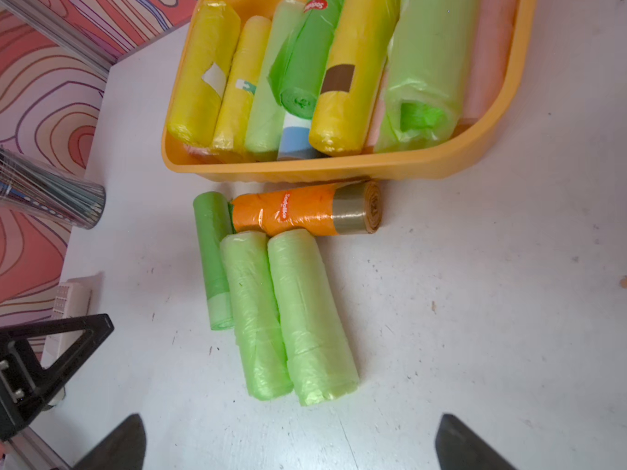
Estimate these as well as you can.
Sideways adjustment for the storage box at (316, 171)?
Right 20 millimeters

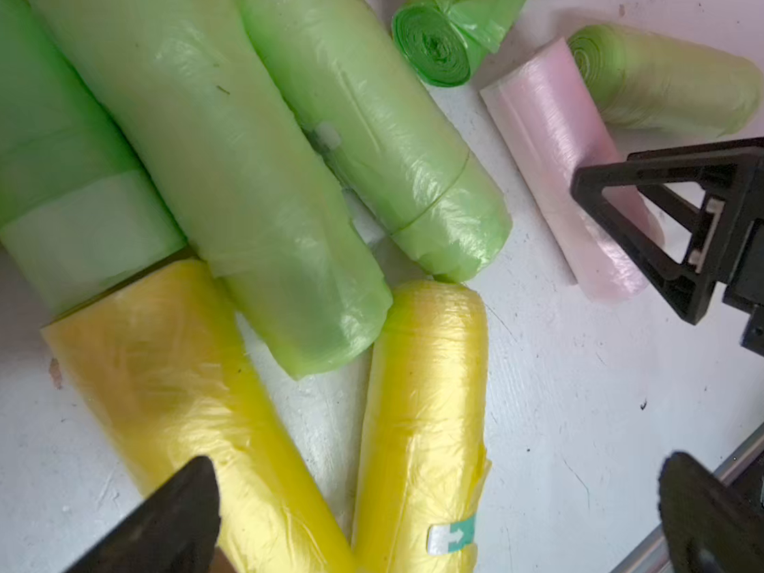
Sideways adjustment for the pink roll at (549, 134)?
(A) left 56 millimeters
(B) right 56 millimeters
B

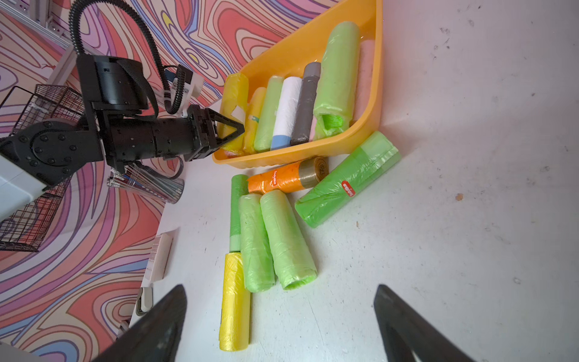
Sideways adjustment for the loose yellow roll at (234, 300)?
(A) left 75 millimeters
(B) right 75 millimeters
A

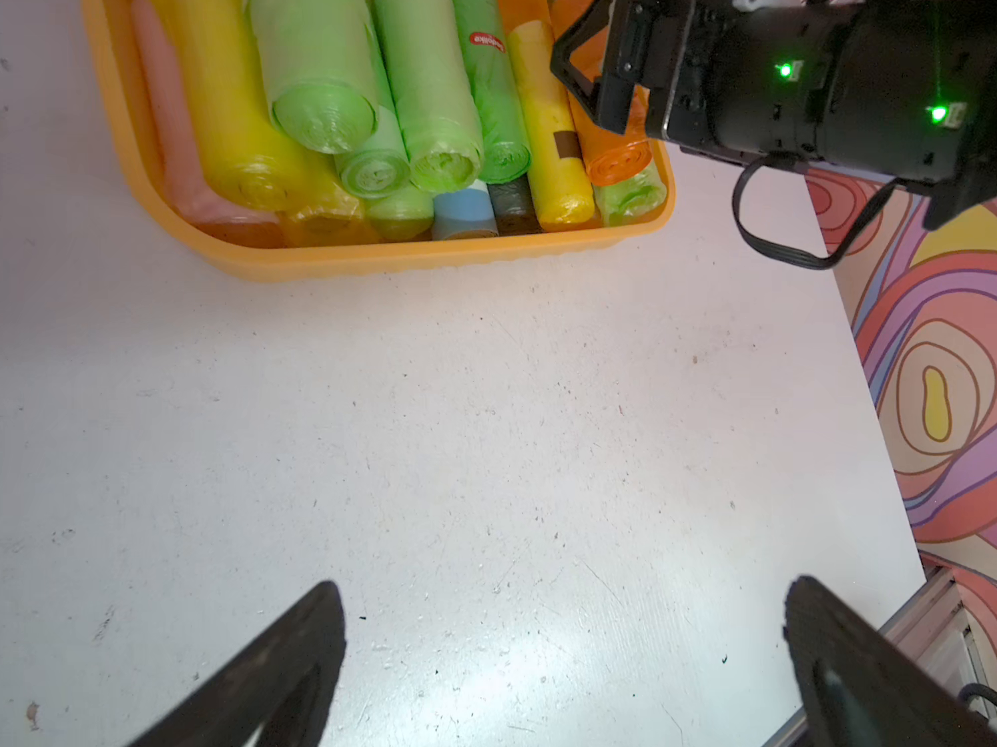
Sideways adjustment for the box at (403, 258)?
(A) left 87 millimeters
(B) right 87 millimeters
A

